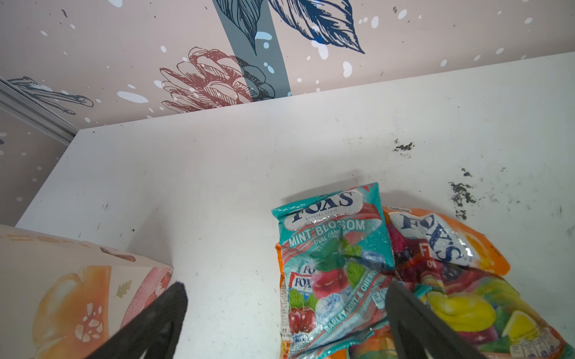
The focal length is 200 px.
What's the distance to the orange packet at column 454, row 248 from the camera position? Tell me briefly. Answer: Roughly 0.187 meters from the viewpoint.
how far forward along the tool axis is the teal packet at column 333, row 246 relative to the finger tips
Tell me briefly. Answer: About 0.091 meters along the axis.
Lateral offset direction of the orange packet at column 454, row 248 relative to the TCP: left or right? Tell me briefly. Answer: Easy: right.
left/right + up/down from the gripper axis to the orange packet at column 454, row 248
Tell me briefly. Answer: Shift 0.158 meters right and 0.053 meters down.
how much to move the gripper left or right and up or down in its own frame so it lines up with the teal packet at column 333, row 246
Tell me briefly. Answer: You'd move 0.049 meters right and 0.063 meters down.
